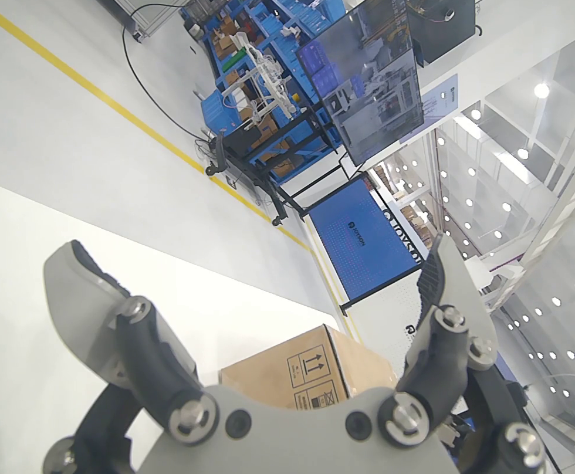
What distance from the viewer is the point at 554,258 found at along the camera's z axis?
5.243 meters

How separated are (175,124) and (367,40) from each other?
1.556 metres

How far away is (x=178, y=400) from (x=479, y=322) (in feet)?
0.280

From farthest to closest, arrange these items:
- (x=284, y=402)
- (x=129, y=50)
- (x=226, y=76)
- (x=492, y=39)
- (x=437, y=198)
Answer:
(x=437, y=198) > (x=226, y=76) > (x=492, y=39) > (x=129, y=50) > (x=284, y=402)

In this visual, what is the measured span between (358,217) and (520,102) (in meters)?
3.368

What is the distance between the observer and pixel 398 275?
10.461 feet

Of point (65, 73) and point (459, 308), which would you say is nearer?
point (459, 308)

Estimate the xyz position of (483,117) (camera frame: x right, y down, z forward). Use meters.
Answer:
(3.569, -2.175, 4.768)

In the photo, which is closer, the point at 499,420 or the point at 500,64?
the point at 499,420

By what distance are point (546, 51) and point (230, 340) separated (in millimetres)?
4686

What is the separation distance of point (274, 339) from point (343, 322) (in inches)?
114.36

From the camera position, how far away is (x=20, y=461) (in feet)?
0.537

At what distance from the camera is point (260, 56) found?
262.3cm

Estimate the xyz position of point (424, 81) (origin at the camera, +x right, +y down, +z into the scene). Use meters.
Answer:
(1.580, -1.798, 3.054)

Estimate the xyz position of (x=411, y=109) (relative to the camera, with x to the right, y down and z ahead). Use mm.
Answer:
(1145, -1183, 2487)

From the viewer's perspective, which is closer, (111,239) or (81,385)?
(81,385)

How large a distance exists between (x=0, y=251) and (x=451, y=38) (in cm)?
406.2

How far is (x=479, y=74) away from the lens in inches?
120.91

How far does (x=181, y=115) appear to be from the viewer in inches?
94.06

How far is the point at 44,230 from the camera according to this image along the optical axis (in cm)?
27.0

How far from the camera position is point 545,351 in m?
5.690

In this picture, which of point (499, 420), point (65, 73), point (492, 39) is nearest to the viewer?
point (499, 420)

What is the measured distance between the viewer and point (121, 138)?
1.519m
